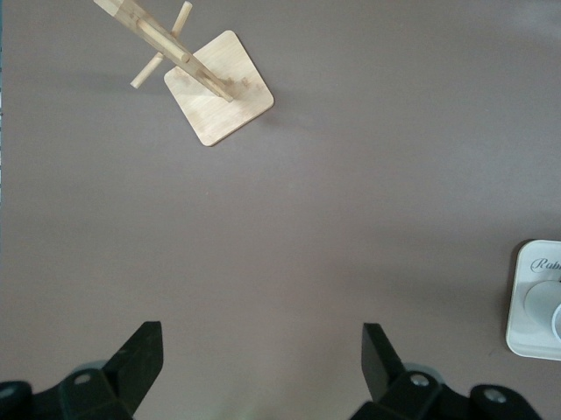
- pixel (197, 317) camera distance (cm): 69.9
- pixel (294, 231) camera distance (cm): 65.8
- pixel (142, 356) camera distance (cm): 12.9
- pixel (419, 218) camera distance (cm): 63.0
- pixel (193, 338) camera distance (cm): 70.5
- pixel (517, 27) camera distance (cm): 57.7
